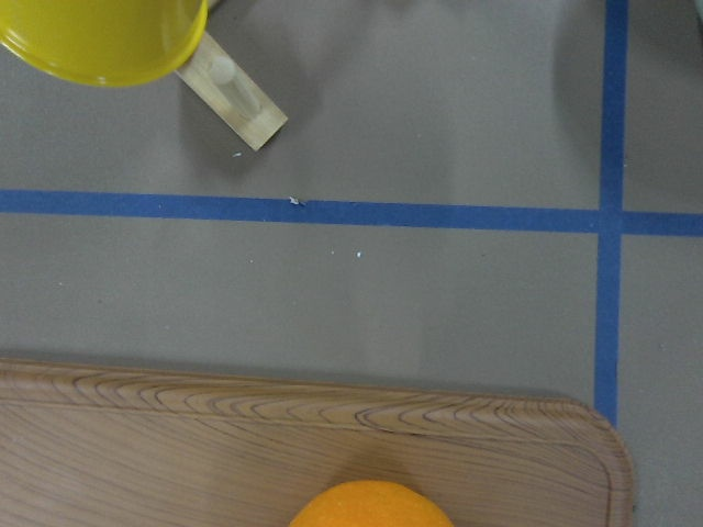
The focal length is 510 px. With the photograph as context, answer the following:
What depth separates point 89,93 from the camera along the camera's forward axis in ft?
0.712

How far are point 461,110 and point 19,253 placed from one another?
198 mm

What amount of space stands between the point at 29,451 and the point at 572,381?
0.226 meters

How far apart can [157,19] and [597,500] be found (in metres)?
0.235

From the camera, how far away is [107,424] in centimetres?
20.4

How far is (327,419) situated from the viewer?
20.4cm

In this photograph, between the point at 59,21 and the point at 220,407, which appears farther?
the point at 220,407

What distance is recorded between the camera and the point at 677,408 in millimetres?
218

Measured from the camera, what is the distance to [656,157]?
0.716 ft

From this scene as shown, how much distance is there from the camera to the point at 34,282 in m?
0.216

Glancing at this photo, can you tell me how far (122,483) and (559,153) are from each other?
0.742ft

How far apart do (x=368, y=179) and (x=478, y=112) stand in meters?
0.055

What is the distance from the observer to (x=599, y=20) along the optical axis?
0.716ft

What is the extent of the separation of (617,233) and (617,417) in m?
0.079

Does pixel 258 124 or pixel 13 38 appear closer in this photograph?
pixel 13 38

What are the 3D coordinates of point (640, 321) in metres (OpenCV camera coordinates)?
(0.124, 0.024, 0.218)

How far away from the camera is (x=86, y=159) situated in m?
0.217

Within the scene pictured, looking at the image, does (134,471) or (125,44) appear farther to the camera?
(134,471)

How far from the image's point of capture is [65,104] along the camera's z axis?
217 mm

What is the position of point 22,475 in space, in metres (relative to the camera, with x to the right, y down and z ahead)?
(-0.132, 0.084, 0.203)

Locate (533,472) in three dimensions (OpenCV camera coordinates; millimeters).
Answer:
(73, 83, 204)
